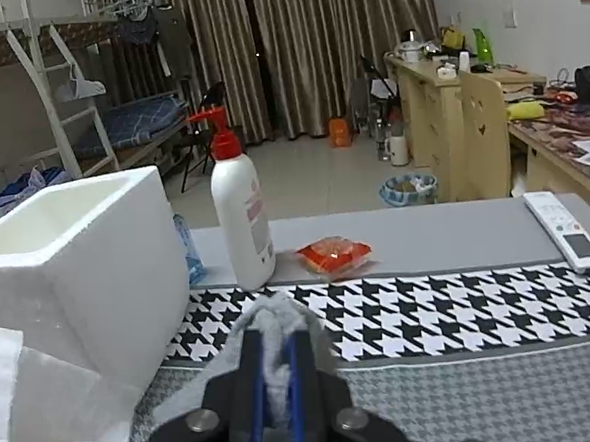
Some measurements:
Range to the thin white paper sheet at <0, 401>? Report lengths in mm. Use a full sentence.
The thin white paper sheet at <0, 401> is at a depth of 183 millimeters.
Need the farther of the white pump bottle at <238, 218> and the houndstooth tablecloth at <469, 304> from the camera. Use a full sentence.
Of the white pump bottle at <238, 218> and the houndstooth tablecloth at <469, 304>, the camera is farther from the white pump bottle.
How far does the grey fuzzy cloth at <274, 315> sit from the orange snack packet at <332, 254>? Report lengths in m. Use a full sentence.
The orange snack packet at <332, 254> and the grey fuzzy cloth at <274, 315> sit about 0.313 meters from each other.
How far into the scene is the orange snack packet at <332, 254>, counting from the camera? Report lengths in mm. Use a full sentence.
The orange snack packet at <332, 254> has a depth from the camera of 437 millimeters.
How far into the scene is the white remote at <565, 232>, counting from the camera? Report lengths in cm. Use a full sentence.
The distance from the camera to the white remote at <565, 232> is 38.1 centimeters.
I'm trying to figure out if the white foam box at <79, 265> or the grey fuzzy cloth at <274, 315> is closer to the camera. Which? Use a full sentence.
Looking at the white foam box at <79, 265> and the grey fuzzy cloth at <274, 315>, what sits nearer the lens is the grey fuzzy cloth.
